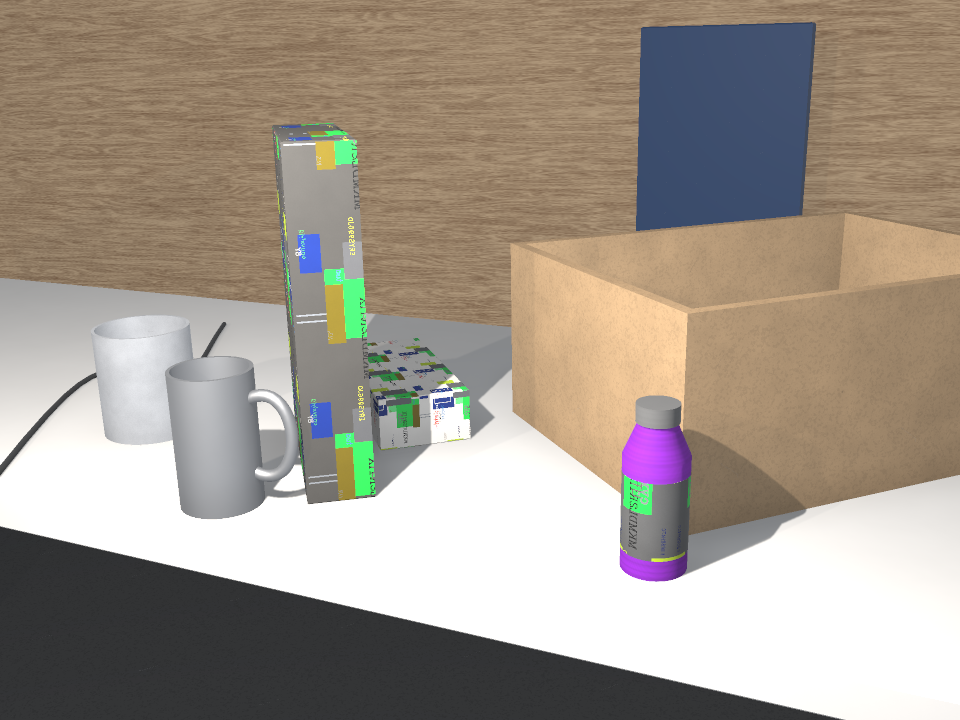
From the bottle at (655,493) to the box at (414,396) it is 0.308m.
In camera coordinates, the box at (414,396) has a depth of 0.917m.
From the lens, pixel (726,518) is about 0.761m away.
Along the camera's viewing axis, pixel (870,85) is 3.430m out.
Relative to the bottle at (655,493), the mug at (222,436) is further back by 0.107m.
